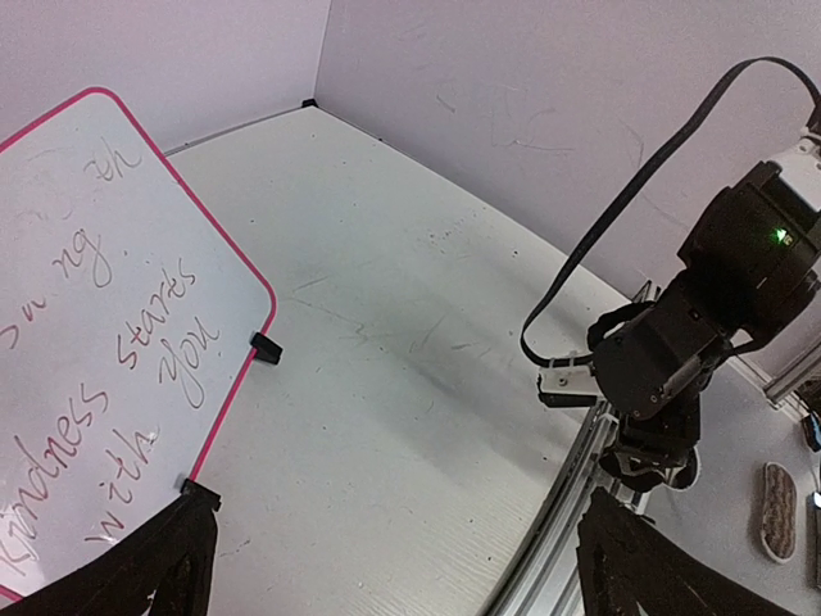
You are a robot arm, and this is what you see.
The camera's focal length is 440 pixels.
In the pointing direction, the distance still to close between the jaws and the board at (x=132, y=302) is 19.7 centimetres.
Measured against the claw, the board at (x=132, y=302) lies left.
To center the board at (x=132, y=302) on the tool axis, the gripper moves 20.2 centimetres left and 3.8 centimetres down.
